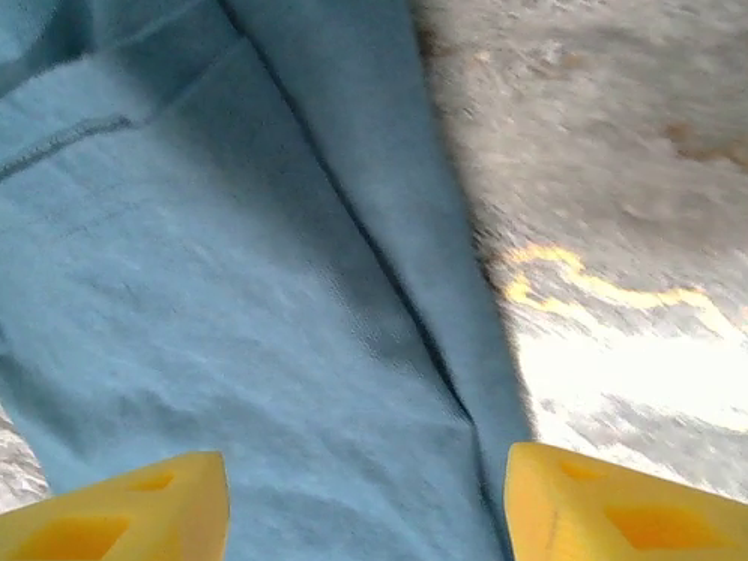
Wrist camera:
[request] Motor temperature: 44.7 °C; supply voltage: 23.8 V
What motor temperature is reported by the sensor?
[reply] The reported motor temperature is 44.7 °C.
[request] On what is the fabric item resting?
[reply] On a mottled grey surface.
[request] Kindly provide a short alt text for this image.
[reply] Blue fabric on a grey, patterned surface, seen from between yellow gripper fingers.
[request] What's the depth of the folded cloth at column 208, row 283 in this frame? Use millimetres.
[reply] 143 mm
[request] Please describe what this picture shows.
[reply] A blue fabric item with seams and folds lies across a mottled grey surface, with two yellow gripper fingers visible at the bottom edge of the view.
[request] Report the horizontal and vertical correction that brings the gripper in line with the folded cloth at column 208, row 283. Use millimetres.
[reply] left by 38 mm, then up by 4 mm
